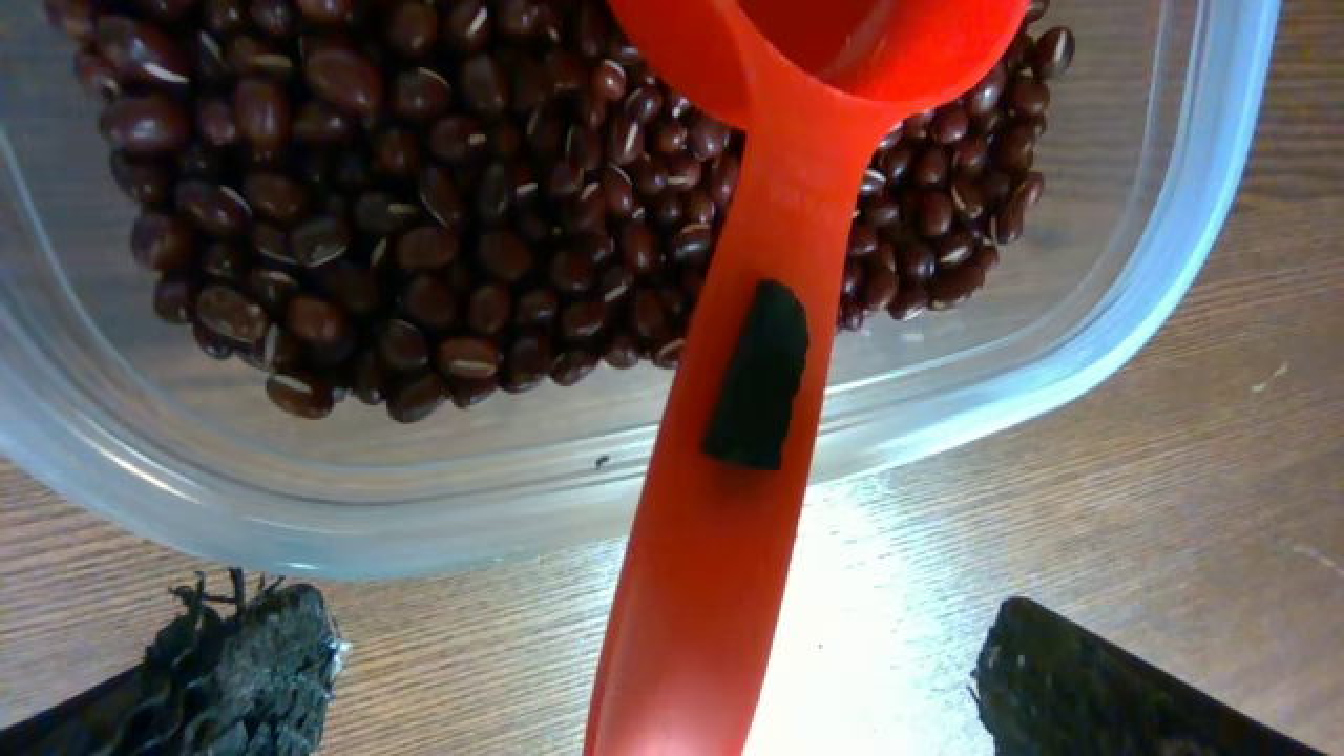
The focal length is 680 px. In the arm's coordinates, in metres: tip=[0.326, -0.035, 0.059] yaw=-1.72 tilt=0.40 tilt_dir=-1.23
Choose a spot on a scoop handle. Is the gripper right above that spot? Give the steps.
Scoop handle: at (717, 521)
Going straight down, the gripper lands at: (664, 626)
Offset right in the picture ~ -0.002 m
Offset up in the picture ~ 0.025 m
Picture right, in the arm's axes = (cos(yaw), sin(yaw)) = (cos(-1.72), sin(-1.72)) = (-0.149, -0.989)
Picture up, in the arm's axes = (-sin(yaw), cos(yaw)) = (0.989, -0.149)
Move = offset right * picture right + offset up * picture up = -0.002 * (-0.149, -0.989) + 0.025 * (0.989, -0.149) = (0.025, -0.002) m
Goal = tip + move = (0.326, -0.035) + (0.025, -0.002) = (0.351, -0.037) m
Length of the move = sqrt(0.025**2 + (-0.002)**2) = 0.025 m
Lined up (within 0.02 m)? 0.025 >= 0.02, so no
